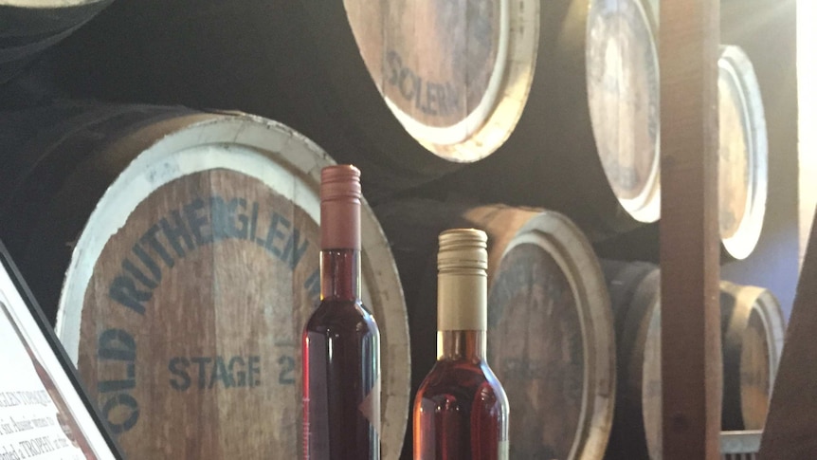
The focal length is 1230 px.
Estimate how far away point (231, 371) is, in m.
1.16
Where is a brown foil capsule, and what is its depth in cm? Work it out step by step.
Pixel: (340, 207)
Endpoints: (339, 248), (340, 164)
Size in pixels = √((340 − 339)² + (248 − 164)²) = 84 px
Real size ≈ 6.3 cm
Distance from the camera = focal length × real size / size in pixels = 1230 × 6.3 / 84 = 92.2 cm
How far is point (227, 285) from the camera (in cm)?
116.7
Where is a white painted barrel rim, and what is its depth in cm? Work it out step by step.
Pixel: (755, 150)
Endpoints: (738, 47), (748, 256)
Size in pixels = √((748 − 738)² + (256 − 47)²) = 209 px
Real size ≈ 52.0 cm
Distance from the camera = focal length × real size / size in pixels = 1230 × 52.0 / 209 = 306.0 cm
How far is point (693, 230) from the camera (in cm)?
156.6
